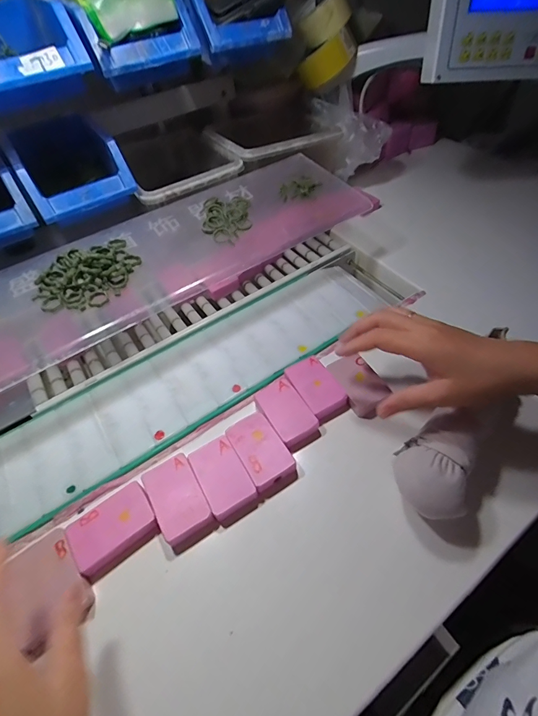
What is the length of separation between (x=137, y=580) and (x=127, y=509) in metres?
0.058

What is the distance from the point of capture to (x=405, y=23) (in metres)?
0.720

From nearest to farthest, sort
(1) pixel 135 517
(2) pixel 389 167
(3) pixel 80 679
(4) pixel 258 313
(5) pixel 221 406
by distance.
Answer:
(3) pixel 80 679 → (1) pixel 135 517 → (5) pixel 221 406 → (4) pixel 258 313 → (2) pixel 389 167

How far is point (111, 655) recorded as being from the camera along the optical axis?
0.311 metres

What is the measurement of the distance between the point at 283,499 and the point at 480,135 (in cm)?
92.1

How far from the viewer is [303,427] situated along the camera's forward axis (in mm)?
394

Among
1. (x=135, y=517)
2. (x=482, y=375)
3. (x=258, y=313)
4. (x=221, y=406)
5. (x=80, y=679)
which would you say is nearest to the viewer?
(x=80, y=679)

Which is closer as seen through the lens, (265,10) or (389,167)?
(265,10)

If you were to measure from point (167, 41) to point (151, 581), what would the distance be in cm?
55.8

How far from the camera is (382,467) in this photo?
1.214 ft

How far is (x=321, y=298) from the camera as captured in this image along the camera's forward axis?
0.515 metres

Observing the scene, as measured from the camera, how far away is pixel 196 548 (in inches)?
13.94

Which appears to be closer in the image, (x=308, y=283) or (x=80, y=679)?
(x=80, y=679)

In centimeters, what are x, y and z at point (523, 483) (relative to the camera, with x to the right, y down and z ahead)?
(23.7, 11.6, 35.8)

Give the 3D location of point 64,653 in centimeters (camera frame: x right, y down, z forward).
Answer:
(-12.5, 18.0, 25.1)

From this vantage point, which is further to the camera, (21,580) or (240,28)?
(240,28)

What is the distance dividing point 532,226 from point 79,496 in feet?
3.072

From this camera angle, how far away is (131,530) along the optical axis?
0.350 metres

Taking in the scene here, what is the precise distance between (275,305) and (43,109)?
0.416 m

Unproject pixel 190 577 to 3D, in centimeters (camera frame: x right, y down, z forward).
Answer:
(-6.7, 18.7, 34.4)

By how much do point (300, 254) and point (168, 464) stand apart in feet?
1.218

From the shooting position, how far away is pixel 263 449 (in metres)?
0.383

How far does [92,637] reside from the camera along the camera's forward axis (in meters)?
0.316
